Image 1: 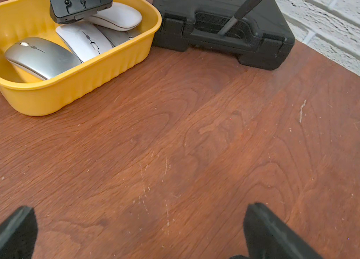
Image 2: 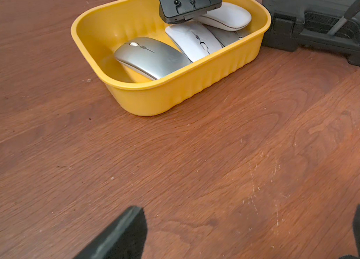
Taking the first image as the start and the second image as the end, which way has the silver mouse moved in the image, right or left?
Right.
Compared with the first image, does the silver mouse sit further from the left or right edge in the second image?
Left.
